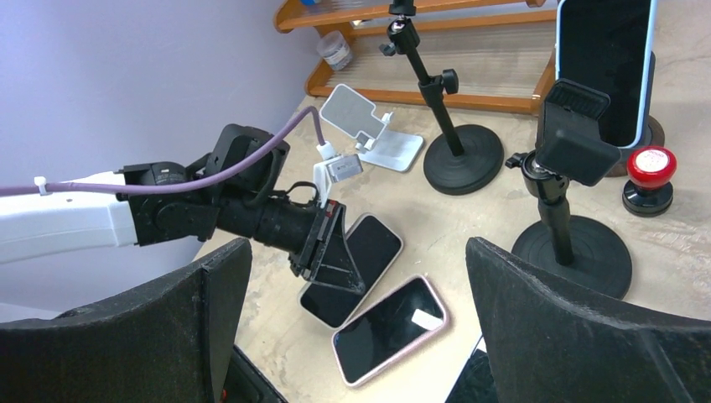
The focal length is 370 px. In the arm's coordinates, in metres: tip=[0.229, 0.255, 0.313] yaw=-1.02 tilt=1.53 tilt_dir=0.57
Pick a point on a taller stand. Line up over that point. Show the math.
Taller stand: at (465, 153)
Going straight down, the gripper lands at: (515, 377)
Error right in the picture ≈ 0.007 m (measured in the arm's xy plane; from this camera angle, the point appears left of the landing spot)
Error up in the picture ≈ 0.277 m
Picture right, in the arm's axes = (cos(yaw), sin(yaw)) = (cos(-1.02), sin(-1.02)) = (0.523, -0.852)
Picture up, in the arm's axes = (-sin(yaw), cos(yaw)) = (0.852, 0.523)
Move = error right × picture right + error up × picture up = 0.007 × (0.523, -0.852) + 0.277 × (0.852, 0.523) = (0.240, 0.139) m
New position = tip + move = (0.229, 0.255) + (0.240, 0.139) = (0.469, 0.394) m
Distance to move = √(0.240² + 0.139²) = 0.277 m
Lined up already (within 0.02 m)? 0.277 ≥ 0.02, so no
